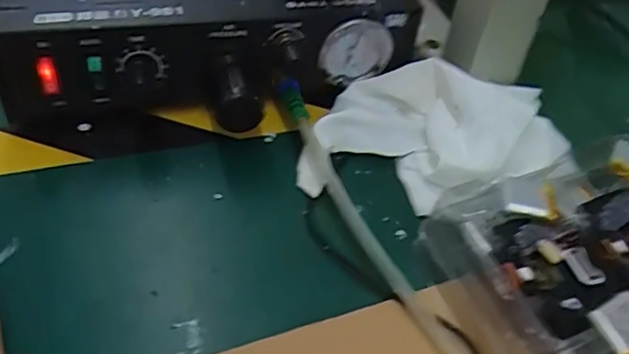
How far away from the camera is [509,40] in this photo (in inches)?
13.92

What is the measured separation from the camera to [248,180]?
0.313 m

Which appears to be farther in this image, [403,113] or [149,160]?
[403,113]

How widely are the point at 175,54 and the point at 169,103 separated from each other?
1.36 inches

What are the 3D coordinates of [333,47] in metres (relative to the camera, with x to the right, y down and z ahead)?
(0.011, -0.077, 0.340)

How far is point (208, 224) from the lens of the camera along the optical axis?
28.7cm

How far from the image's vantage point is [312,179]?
30.6cm

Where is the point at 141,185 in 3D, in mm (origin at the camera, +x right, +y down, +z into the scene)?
(-91, 4, 300)

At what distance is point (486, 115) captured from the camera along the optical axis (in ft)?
1.042

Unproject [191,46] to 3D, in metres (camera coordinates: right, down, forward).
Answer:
(-0.067, -0.071, 0.309)

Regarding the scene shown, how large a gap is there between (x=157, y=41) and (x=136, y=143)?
68 mm

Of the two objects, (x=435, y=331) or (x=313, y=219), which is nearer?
(x=435, y=331)

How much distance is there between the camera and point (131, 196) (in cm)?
29.5

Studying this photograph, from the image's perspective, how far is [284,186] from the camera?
31.2cm

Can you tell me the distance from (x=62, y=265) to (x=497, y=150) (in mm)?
230

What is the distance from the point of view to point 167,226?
282mm

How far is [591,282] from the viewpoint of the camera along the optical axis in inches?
9.69

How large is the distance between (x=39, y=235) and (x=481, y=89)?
24.3 cm

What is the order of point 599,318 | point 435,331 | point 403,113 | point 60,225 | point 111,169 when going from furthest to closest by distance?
point 403,113 > point 111,169 > point 60,225 > point 435,331 > point 599,318

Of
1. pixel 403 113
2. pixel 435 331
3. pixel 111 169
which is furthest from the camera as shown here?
pixel 403 113

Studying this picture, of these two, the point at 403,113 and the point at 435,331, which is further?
the point at 403,113

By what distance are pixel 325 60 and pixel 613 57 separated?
0.419 meters

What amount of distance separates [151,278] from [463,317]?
14.3 cm
